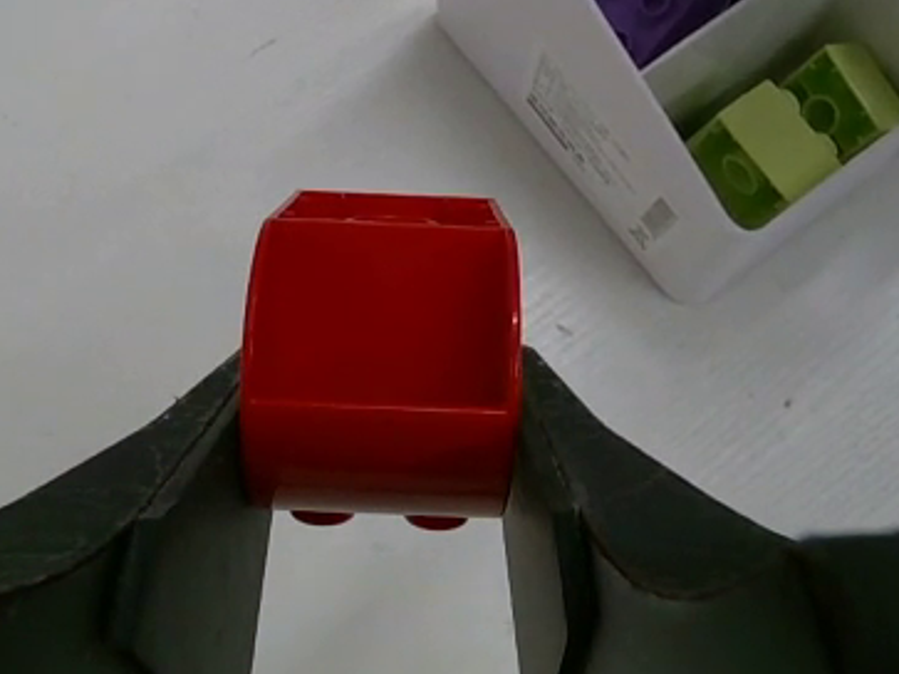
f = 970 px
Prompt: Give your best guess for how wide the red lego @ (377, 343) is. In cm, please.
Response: Looks like 3.4 cm.

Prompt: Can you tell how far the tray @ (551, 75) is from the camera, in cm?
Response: Depth: 28.5 cm.

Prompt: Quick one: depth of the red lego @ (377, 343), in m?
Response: Looks like 0.119 m.

